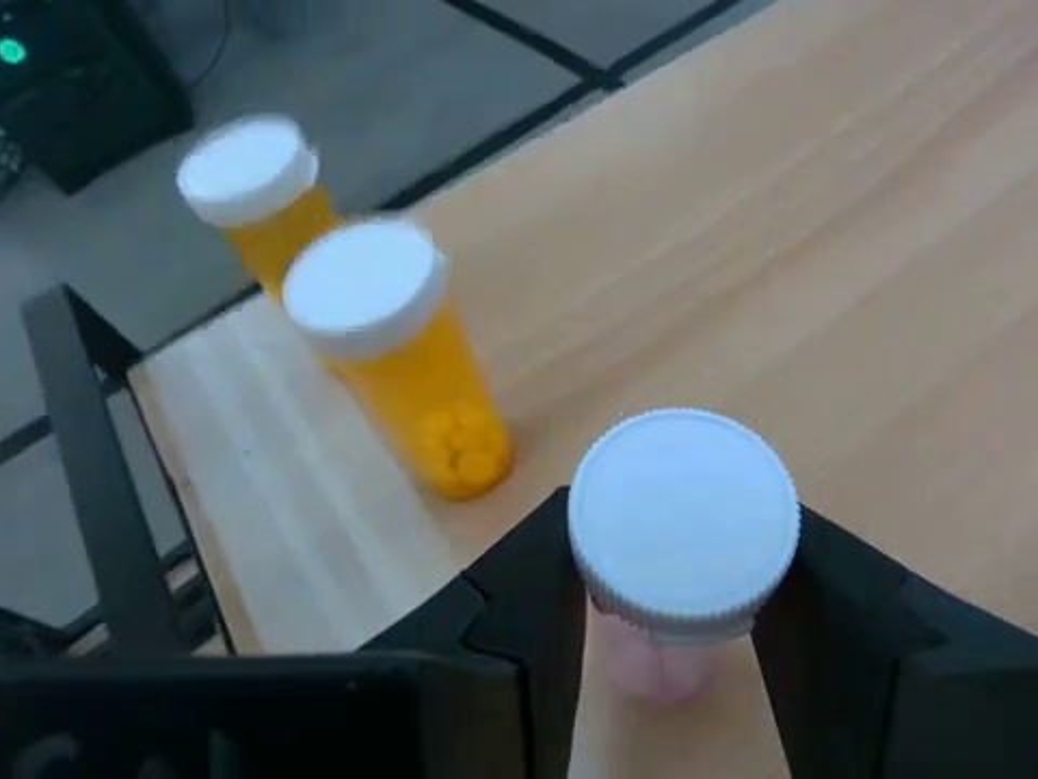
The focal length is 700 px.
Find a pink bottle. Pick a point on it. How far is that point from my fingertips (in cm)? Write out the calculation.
Where the fingertips would meet: pixel (660, 518), depth ≈ 11.0 cm
Pink bottle: pixel (684, 520), depth ≈ 8.4 cm
Forward = object depth - fingertip depth = 8.4 - 11.0 = -2.6 cm
Right of the fingertips ≈ 0.1 cm
Down from the fingertips ≈ -0.4 cm
Straight-line distance = √(forward² + right² + down²) = √((-2.6)² + 0.1² + (-0.4)²) = 2.6 cm
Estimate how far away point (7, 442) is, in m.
1.574
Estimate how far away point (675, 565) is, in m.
0.082
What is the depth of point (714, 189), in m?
0.206
